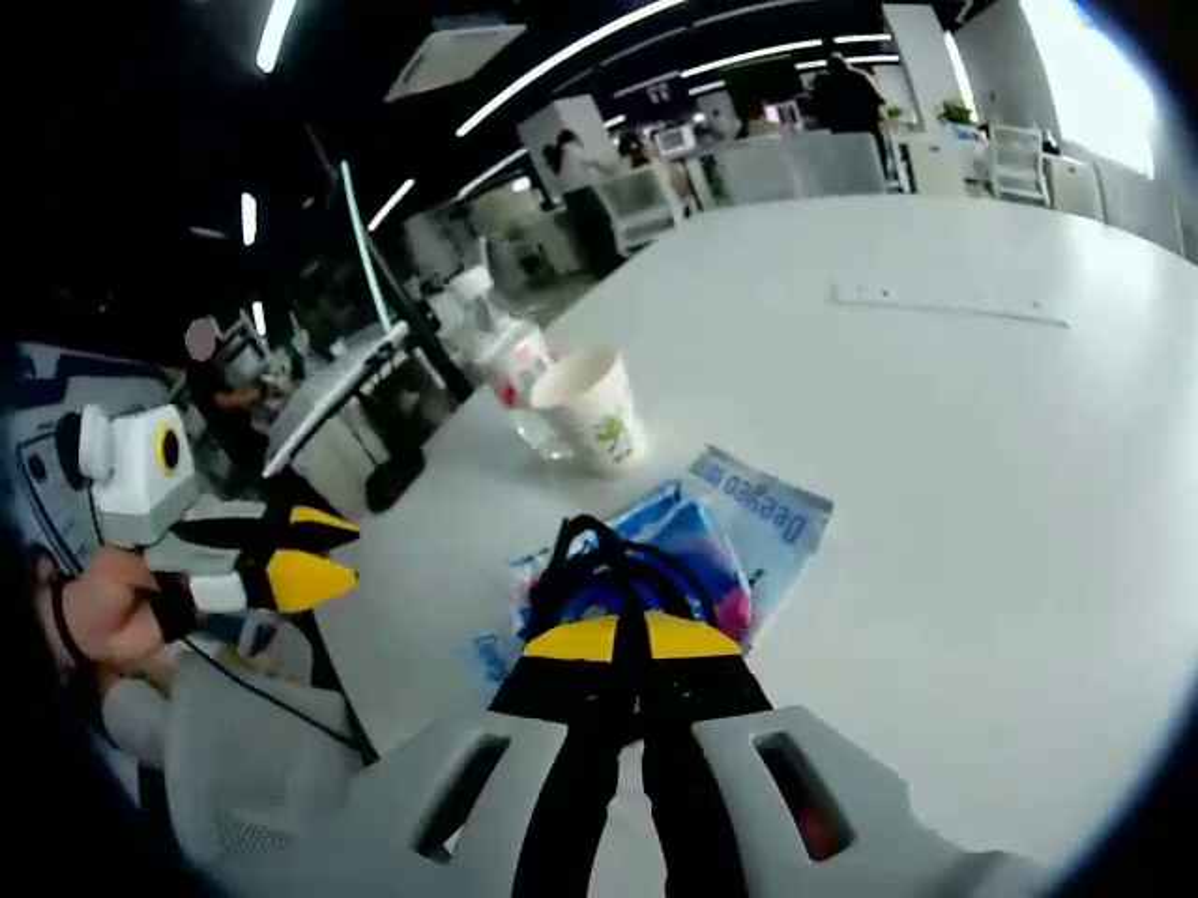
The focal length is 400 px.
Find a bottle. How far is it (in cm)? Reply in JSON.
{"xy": [506, 347], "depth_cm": 28.3}
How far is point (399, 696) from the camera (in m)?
0.212
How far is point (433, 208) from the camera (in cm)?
365.7
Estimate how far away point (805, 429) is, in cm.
26.2
